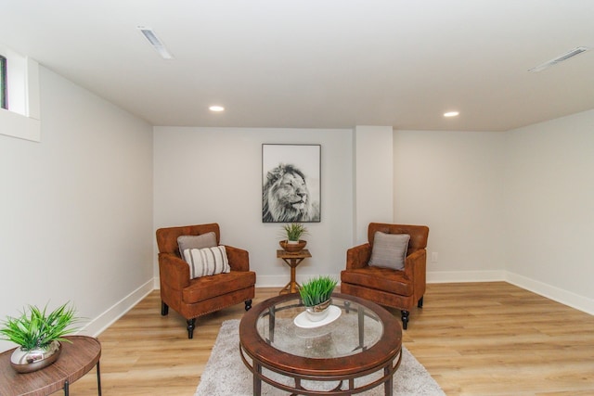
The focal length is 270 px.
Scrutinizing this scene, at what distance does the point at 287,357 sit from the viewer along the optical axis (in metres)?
1.42

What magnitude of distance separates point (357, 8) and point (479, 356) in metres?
2.65

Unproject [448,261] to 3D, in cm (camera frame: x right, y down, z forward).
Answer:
(225, 93, 403)

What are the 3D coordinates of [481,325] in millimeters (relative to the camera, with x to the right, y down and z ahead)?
(1836, 1277, 2713)

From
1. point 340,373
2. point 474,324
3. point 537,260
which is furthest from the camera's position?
point 537,260

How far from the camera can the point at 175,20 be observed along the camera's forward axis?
1446mm

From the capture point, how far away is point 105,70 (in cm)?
207

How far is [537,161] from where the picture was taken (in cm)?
362

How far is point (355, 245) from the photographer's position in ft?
12.4

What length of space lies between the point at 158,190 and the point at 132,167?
0.60 m

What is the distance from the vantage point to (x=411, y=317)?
291 centimetres

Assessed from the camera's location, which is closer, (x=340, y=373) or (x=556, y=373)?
(x=340, y=373)

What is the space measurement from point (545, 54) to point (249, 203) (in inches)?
128

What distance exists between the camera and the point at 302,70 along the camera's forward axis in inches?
80.0

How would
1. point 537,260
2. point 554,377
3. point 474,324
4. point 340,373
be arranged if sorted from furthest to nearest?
point 537,260, point 474,324, point 554,377, point 340,373

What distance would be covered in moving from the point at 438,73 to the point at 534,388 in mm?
2319

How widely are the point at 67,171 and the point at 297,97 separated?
2064mm

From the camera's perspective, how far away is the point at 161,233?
2.95m

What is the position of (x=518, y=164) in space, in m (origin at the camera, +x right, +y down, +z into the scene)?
(3.16, -0.48, 3.88)

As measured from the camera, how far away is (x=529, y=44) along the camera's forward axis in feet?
5.48

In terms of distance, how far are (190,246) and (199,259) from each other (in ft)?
0.74

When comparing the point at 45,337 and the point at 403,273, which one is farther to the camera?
the point at 403,273

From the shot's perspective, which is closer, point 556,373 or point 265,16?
point 265,16
